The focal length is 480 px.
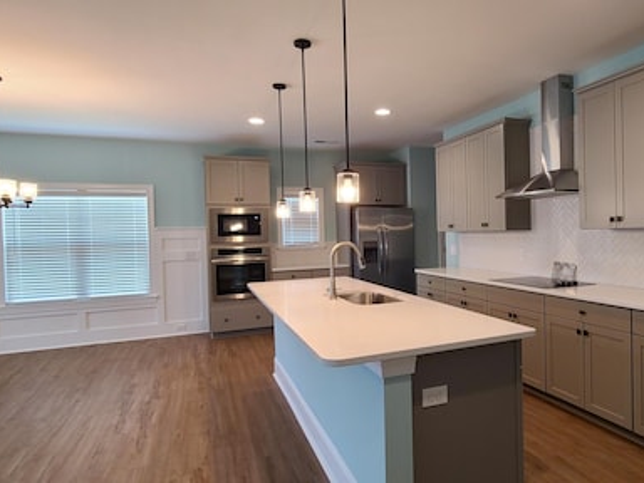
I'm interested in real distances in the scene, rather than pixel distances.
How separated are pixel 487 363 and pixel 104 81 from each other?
3521 millimetres

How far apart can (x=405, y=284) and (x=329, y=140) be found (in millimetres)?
2209

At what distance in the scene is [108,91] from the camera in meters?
4.20

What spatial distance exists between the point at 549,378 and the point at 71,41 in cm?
386

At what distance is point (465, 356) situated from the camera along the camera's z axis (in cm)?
205

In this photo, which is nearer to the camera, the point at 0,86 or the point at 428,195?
the point at 0,86

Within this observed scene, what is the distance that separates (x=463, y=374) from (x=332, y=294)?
4.44 ft

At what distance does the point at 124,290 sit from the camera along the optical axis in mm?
6424

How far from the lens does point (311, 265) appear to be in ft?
22.6

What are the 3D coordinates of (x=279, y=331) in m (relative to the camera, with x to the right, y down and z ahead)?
(-0.36, 0.80, 4.32)

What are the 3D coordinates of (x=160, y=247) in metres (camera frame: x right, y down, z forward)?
(-2.05, 0.07, 6.49)

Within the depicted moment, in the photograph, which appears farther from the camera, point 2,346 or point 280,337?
point 2,346

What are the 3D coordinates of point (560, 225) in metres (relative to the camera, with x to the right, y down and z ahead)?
(2.05, -0.14, 3.83)

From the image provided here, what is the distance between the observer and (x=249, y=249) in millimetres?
6454

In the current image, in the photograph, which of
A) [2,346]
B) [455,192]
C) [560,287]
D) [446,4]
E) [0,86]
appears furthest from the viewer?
[2,346]

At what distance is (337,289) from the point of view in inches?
142

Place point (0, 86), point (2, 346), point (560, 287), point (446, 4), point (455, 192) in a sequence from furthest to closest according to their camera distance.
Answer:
point (2, 346) → point (455, 192) → point (0, 86) → point (560, 287) → point (446, 4)

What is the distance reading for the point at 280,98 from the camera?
14.2 ft

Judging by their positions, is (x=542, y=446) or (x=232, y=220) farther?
(x=232, y=220)

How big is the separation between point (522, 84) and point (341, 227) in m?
3.61

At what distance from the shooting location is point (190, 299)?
261 inches

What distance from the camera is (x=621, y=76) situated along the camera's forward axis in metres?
2.88

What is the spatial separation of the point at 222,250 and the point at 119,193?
1.43 metres
